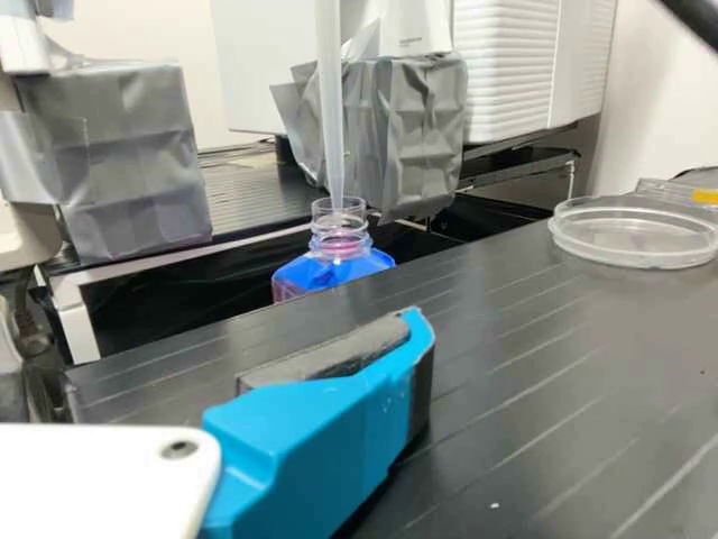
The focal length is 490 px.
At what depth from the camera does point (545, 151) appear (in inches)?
24.89

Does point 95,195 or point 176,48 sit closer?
point 95,195

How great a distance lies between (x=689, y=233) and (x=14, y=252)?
0.414m

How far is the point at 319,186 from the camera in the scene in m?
0.495

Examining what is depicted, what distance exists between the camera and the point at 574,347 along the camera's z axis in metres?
0.198

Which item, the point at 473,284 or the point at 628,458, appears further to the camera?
the point at 473,284

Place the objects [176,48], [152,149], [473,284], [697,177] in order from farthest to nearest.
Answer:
[176,48] > [697,177] > [152,149] > [473,284]

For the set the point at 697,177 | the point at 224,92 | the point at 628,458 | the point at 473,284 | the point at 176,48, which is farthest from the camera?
the point at 176,48

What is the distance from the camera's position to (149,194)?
31.7cm

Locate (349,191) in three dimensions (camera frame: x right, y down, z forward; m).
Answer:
(-0.008, -0.069, 0.429)

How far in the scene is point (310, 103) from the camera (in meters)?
0.483

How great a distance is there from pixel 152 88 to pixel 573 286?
10.64 inches

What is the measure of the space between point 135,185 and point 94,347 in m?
0.111

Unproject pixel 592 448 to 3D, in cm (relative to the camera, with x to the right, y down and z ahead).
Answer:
(6.9, 5.3, 14.7)

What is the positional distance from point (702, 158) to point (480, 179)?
0.313 meters

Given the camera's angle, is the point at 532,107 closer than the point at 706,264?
No

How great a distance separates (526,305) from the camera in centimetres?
23.5

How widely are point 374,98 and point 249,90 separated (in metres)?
0.288

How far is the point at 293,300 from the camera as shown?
25.0cm

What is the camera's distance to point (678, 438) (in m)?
0.149

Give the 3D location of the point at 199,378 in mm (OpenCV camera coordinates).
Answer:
(-61, 42, 189)

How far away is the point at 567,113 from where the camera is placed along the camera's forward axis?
0.546m

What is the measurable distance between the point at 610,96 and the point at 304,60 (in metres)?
0.422
